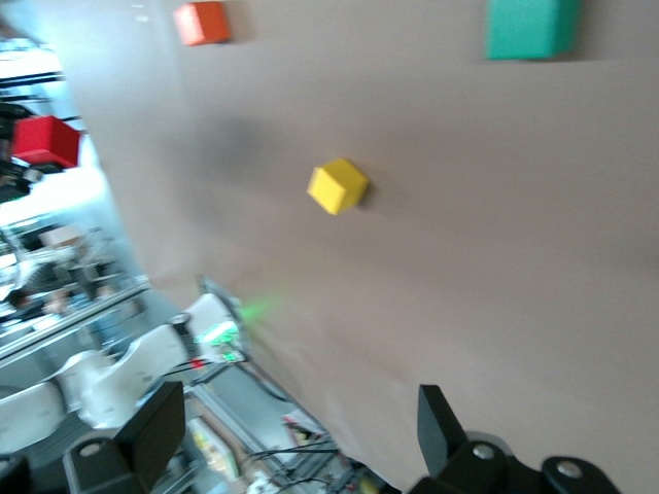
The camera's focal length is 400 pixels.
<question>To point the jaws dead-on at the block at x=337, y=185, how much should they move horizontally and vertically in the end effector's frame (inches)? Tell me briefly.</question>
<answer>Correction is 0.8 inches to the right and 3.9 inches up.</answer>
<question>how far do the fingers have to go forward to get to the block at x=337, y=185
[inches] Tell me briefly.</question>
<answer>About 14.3 inches along the axis.</answer>
